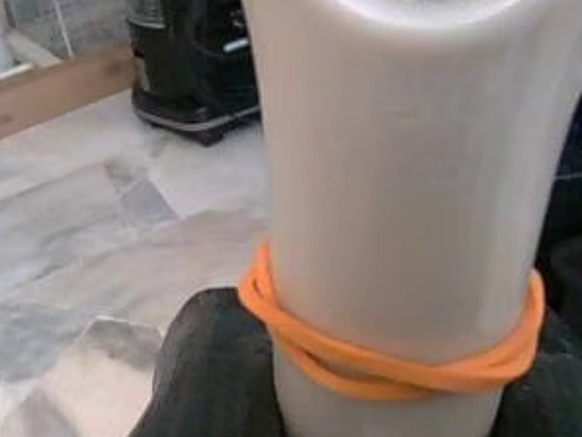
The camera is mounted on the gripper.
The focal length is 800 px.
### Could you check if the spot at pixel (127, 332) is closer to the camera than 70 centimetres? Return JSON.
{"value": false}

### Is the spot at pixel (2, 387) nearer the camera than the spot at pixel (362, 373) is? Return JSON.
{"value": false}

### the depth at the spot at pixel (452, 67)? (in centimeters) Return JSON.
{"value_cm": 7.7}

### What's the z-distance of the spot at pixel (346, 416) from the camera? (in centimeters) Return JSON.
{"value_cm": 6.6}

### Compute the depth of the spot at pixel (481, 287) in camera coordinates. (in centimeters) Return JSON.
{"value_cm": 6.0}

